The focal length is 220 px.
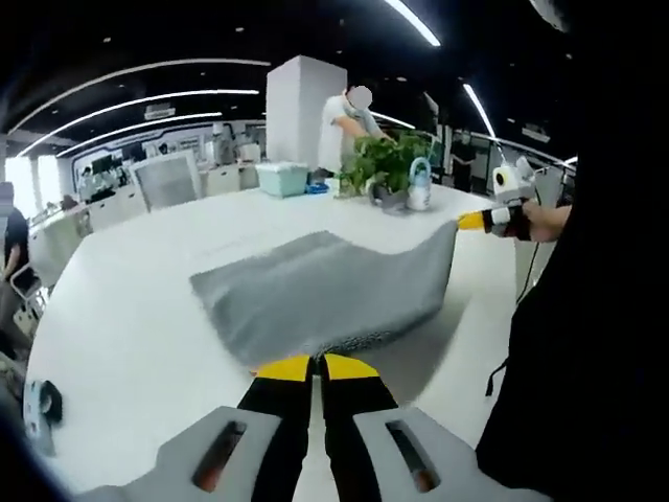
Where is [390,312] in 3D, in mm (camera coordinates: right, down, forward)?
(89, 79, 286)

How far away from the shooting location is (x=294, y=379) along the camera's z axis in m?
0.08

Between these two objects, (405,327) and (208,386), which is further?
(405,327)

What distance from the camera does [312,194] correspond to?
0.97 meters

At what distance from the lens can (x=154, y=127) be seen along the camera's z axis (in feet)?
13.53

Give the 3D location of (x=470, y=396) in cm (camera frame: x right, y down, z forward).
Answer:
(16.2, 15.8, 16.6)

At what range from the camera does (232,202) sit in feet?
2.76

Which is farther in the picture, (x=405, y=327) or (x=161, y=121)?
(x=161, y=121)

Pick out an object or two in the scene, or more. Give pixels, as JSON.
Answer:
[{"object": "white counter", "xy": [125, 324]}]

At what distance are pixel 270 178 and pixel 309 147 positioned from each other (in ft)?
8.78

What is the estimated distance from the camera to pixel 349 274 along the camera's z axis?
379 mm

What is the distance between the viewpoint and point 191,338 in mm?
232

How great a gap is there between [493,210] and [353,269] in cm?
26.6

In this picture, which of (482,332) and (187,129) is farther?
(187,129)

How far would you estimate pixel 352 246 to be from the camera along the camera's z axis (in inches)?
18.90

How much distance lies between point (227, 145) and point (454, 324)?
12.272 feet

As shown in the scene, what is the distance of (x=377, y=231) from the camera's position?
580mm

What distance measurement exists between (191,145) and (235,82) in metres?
2.64
